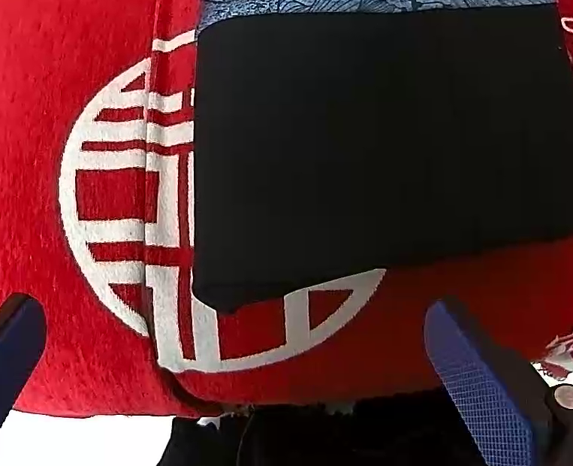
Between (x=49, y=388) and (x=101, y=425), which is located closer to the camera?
(x=49, y=388)

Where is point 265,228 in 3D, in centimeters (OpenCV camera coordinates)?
(-1.2, -0.2, 27.0)

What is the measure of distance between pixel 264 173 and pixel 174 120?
0.125m

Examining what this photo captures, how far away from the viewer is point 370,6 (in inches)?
10.68

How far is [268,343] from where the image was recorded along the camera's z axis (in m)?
0.337

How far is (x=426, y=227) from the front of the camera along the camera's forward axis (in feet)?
0.870

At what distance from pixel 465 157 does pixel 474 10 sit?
101 mm

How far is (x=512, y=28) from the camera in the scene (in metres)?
0.262

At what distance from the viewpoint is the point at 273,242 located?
0.269 m

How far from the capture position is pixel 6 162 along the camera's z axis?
32.4 cm

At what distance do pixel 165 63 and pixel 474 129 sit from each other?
9.97 inches

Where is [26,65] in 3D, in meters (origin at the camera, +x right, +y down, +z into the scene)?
(-0.224, -0.141, 0.337)

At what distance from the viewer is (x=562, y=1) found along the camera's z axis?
1.155ft

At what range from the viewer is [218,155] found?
10.83 inches

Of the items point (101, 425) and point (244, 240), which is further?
point (101, 425)

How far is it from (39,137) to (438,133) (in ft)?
0.980

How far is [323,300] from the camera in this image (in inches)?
12.92

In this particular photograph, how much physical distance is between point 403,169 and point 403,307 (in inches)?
4.36

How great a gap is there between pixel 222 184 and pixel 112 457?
0.743 m

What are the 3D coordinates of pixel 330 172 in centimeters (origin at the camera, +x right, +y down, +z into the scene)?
(2.6, -3.5, 27.0)
